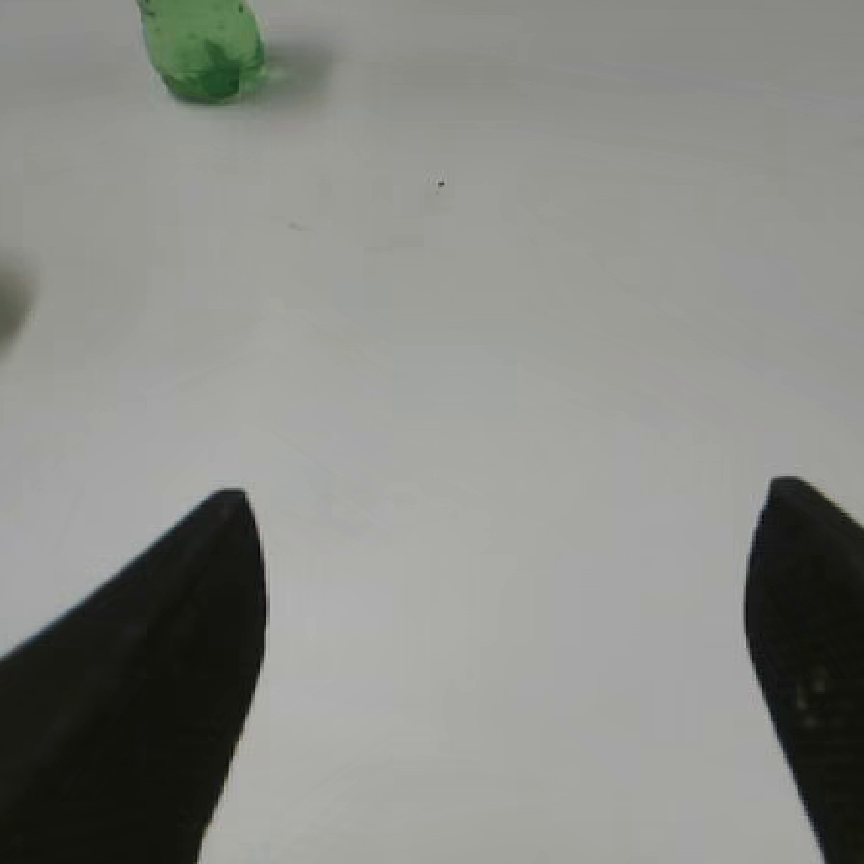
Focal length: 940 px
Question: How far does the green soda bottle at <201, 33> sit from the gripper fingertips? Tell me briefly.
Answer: Roughly 43.8 centimetres.

